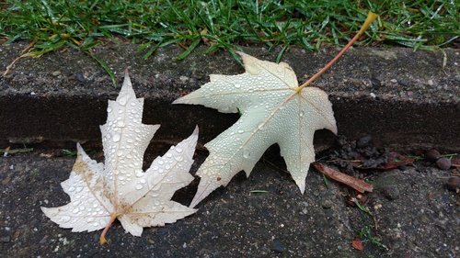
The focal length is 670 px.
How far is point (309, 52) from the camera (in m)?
0.487
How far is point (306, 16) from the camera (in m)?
0.524
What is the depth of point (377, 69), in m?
0.474
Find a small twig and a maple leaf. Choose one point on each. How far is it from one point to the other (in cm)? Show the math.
Small twig: at (22, 55), depth ≈ 47.6 cm
Maple leaf: at (126, 175), depth ≈ 42.8 cm
Gap in the image plane ≈ 11.5 cm
Depth gap = 47.6 − 42.8 = 4.8 cm
Total distance = √(gap in the image plane² + depth gap²) = √(11.5² + 4.8²) = 12.5 cm
